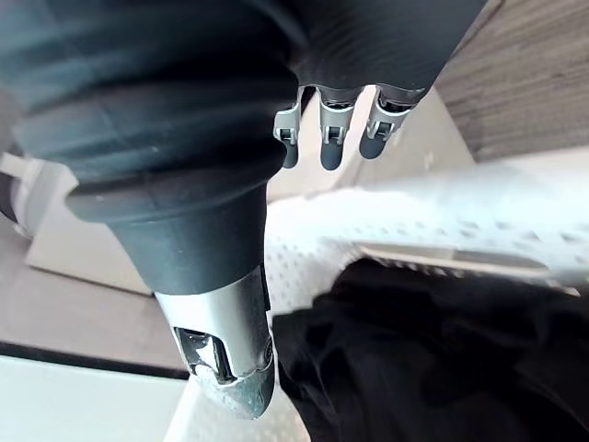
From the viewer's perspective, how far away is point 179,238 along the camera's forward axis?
5.5cm

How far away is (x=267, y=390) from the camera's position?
88mm

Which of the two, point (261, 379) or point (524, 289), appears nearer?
point (261, 379)

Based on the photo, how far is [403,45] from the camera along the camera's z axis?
0.208 feet

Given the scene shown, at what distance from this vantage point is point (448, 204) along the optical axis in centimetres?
11.8

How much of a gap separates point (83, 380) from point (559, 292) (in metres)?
0.27

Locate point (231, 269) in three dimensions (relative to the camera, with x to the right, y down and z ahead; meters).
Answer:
(-0.013, 0.009, 0.063)

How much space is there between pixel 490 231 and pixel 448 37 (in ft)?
0.27

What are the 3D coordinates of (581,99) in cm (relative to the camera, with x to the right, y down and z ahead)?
(63.8, -28.3, 58.9)

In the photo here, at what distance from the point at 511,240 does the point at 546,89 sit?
0.84m

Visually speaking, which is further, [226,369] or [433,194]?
[433,194]

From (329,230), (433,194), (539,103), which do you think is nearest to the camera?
(433,194)

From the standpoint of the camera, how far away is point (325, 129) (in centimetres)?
16.0

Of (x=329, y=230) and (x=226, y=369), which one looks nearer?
(x=226, y=369)

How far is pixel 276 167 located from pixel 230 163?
0.042 feet

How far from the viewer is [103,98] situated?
4.2cm

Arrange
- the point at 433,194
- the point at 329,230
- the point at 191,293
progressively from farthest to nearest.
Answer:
1. the point at 329,230
2. the point at 433,194
3. the point at 191,293

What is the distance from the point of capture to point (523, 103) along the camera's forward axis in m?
0.70

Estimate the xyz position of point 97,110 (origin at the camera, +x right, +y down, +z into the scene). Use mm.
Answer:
(-29, -18, 42)

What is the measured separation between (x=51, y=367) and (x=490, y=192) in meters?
0.26

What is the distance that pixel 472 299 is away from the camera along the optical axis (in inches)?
4.62

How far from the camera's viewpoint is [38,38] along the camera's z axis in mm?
37
